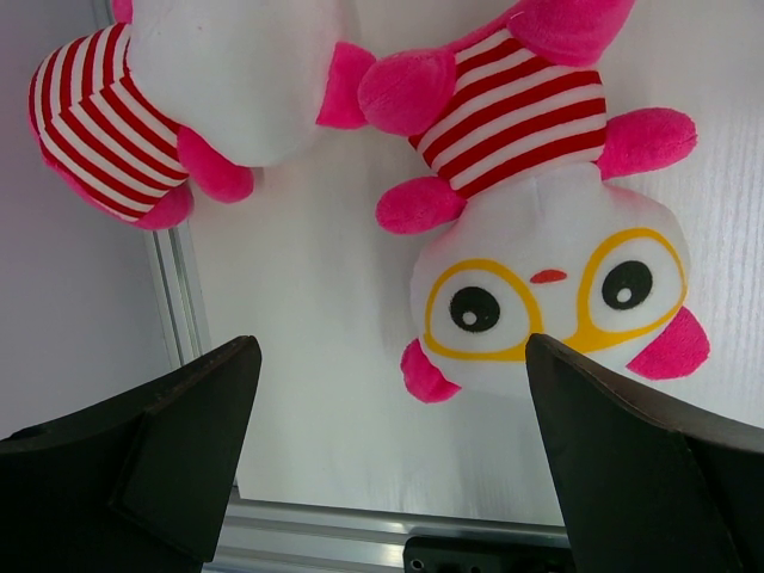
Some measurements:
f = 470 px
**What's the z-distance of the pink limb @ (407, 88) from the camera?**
18.4 centimetres

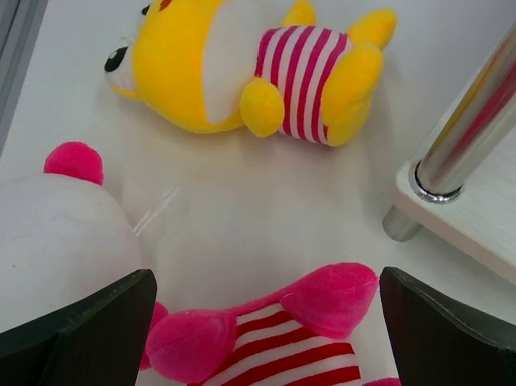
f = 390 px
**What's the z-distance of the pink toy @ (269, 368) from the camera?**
17.7 centimetres

